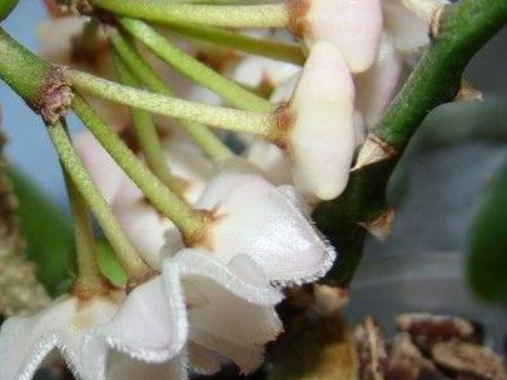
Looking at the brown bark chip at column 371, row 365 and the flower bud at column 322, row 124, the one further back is the brown bark chip.
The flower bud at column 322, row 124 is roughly 4 mm across.
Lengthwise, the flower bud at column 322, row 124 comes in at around 11 mm.
